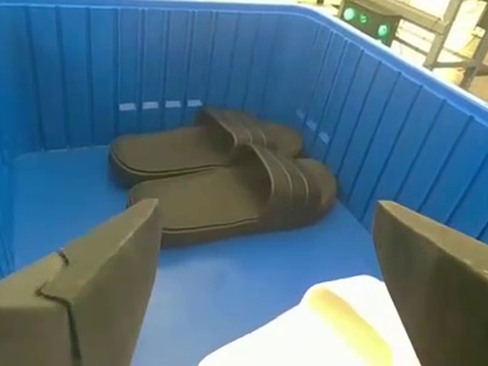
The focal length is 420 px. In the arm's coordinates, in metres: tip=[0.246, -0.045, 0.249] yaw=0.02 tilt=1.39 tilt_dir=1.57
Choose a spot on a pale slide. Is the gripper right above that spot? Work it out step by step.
Pale slide: at (333, 338)
Where the gripper would land: below the picture
Offset right in the picture ≈ 0.105 m
Offset up in the picture ≈ 0.133 m
Picture right, in the arm's axes = (cos(yaw), sin(yaw)) = (cos(0.02), sin(0.02)) = (1.000, 0.020)
Picture up, in the arm's axes = (-sin(yaw), cos(yaw)) = (-0.020, 1.000)
Move = offset right * picture right + offset up * picture up = 0.105 * (1.000, 0.020) + 0.133 * (-0.020, 1.000) = (0.102, 0.135) m
Target = tip + move = (0.246, -0.045) + (0.102, 0.135) = (0.348, 0.090) m
Length of the move = sqrt(0.102^2 + 0.135^2) = 0.169 m
Lined up (within 0.02 m)? 0.169 >= 0.02, so no
